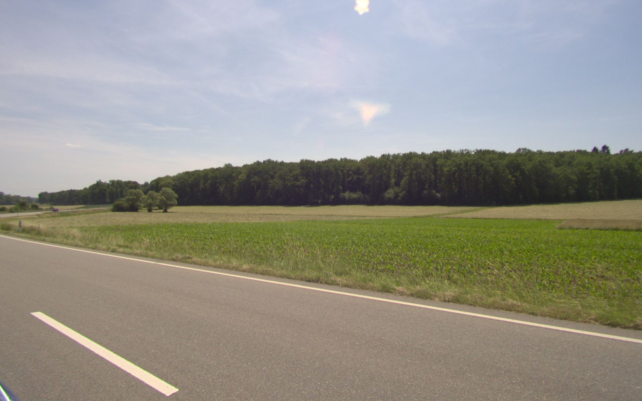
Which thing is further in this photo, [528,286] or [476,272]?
[476,272]

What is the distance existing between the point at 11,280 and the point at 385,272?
41.7 ft

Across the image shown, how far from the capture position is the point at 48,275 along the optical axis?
30.1 ft

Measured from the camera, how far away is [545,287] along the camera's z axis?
39.8 ft

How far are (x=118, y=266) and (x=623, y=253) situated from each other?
76.3ft

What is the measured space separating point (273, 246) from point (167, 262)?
15.5 m

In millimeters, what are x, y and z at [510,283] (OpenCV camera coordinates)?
(6122, 2628, 12597)

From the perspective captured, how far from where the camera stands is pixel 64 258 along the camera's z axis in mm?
12997

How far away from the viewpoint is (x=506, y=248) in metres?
22.9

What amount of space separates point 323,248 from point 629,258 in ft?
52.9

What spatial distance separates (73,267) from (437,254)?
56.0 ft

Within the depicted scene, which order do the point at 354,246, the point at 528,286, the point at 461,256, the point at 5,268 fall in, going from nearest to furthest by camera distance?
the point at 5,268 < the point at 528,286 < the point at 461,256 < the point at 354,246

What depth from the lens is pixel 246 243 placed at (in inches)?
1120

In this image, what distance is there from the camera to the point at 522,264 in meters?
18.5

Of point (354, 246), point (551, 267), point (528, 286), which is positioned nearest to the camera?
point (528, 286)

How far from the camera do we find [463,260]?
1829 centimetres

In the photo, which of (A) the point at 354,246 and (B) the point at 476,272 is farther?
(A) the point at 354,246

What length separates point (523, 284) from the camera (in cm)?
1363

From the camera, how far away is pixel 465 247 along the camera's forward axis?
23095mm

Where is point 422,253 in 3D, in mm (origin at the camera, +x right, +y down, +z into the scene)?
(5586, 2887, 21419)

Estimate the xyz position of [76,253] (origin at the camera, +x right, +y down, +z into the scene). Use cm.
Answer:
(-950, 200, 1466)

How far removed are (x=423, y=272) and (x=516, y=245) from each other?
40.3 ft
